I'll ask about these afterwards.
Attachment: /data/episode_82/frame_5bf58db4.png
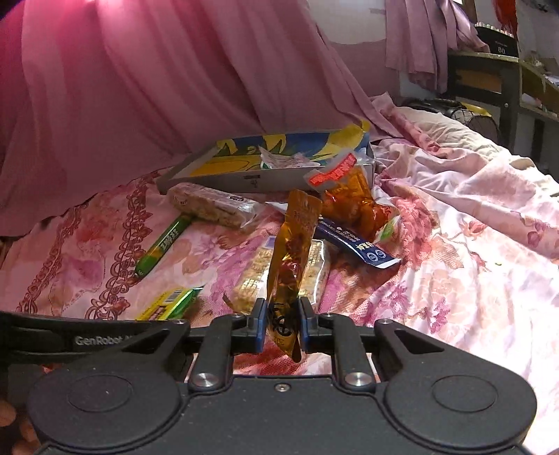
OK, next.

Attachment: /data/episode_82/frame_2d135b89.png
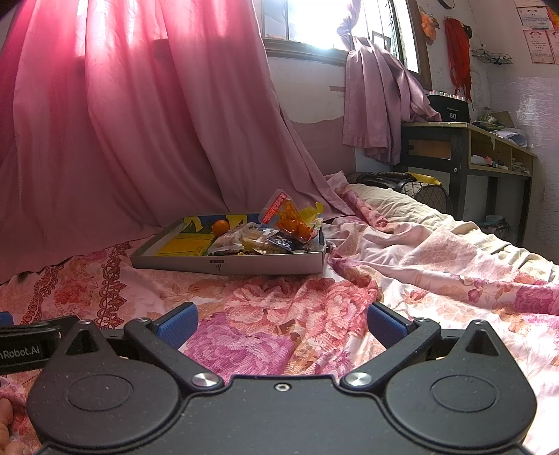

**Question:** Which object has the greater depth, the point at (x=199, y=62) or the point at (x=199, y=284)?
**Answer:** That's the point at (x=199, y=62).

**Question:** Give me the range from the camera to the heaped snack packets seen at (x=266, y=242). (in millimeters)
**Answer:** 438 mm or so.

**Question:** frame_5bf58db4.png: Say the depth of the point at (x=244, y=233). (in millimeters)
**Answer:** It's roughly 319 mm from the lens.

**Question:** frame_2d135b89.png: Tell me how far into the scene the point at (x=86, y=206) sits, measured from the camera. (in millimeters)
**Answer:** The depth is 587 mm.

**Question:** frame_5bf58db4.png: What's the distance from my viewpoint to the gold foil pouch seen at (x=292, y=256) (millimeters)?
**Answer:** It's roughly 131 mm from the lens.

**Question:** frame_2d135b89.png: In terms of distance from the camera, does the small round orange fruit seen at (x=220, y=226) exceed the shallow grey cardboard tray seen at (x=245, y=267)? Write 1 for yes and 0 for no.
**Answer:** 1

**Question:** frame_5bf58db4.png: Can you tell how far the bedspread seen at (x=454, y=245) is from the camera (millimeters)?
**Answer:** That's 250 mm.

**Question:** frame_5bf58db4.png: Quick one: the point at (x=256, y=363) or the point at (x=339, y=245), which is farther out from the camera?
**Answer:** The point at (x=339, y=245) is more distant.

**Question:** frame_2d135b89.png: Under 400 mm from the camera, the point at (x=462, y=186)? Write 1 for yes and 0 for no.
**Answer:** 0

